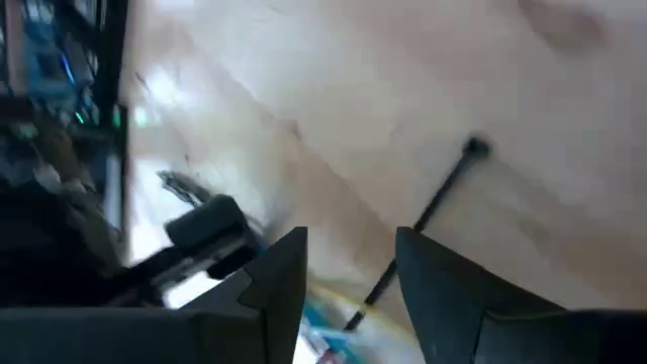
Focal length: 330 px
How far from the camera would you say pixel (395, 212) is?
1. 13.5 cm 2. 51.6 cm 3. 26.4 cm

1

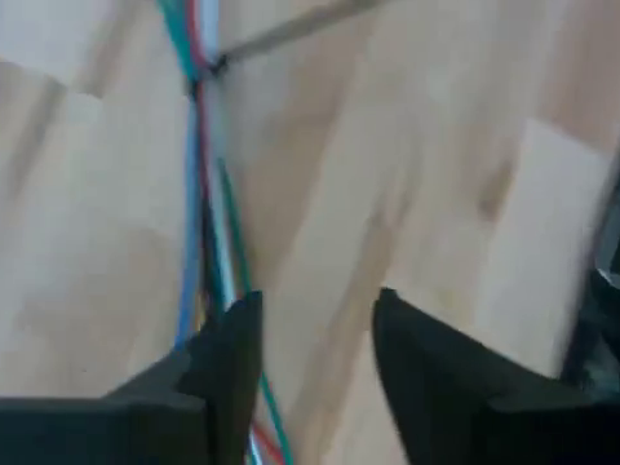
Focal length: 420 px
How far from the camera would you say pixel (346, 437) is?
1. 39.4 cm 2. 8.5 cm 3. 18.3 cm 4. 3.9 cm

3

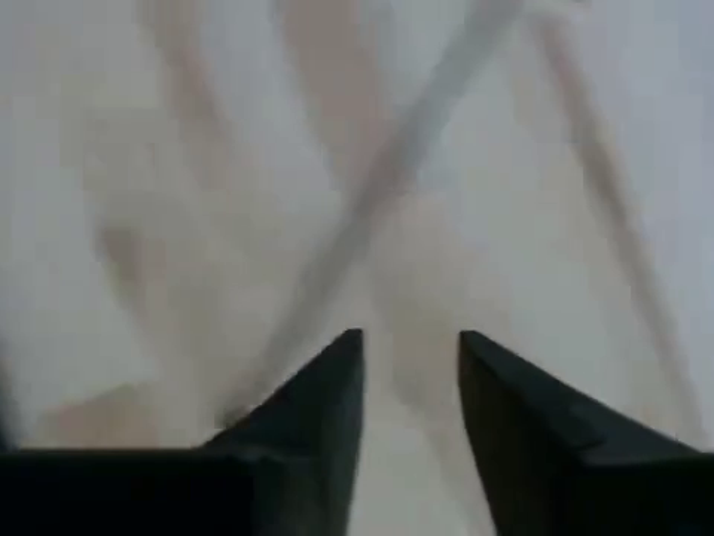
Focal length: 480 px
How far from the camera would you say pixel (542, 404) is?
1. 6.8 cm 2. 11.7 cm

1

